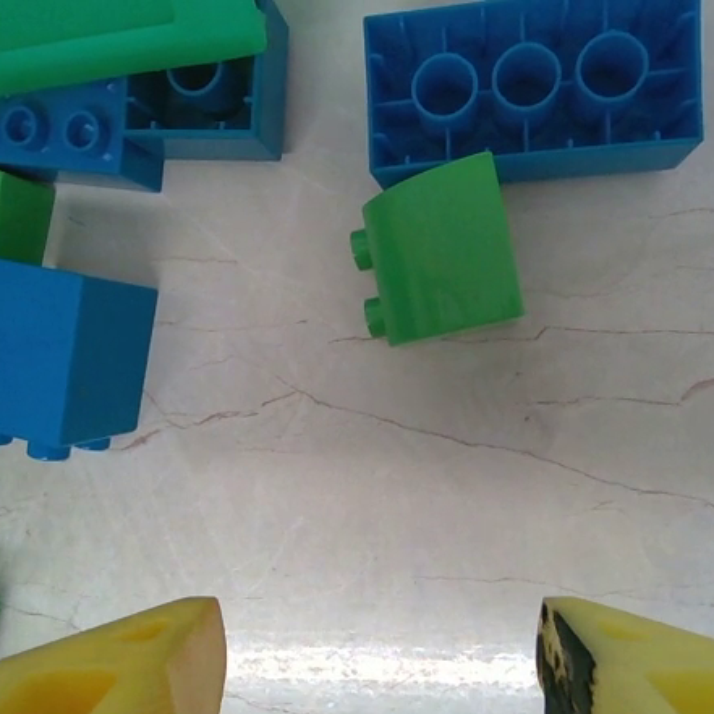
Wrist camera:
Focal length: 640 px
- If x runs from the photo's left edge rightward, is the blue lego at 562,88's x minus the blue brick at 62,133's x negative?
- No
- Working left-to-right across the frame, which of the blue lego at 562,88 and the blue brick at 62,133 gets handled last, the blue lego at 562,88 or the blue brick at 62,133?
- The blue lego
